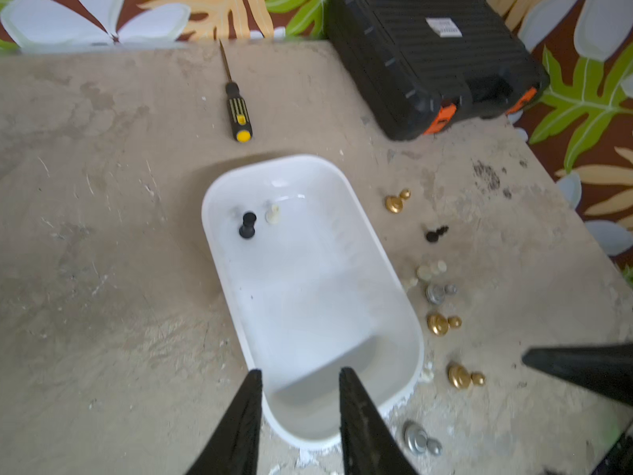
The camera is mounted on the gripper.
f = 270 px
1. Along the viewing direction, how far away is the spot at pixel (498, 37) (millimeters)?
518 mm
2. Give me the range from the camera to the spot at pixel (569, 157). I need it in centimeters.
56.6 cm
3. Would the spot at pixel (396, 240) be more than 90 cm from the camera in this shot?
No
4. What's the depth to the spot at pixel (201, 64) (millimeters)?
389 mm
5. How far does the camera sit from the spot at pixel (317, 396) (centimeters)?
27.4 cm
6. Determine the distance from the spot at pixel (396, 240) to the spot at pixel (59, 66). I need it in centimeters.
49.2 cm
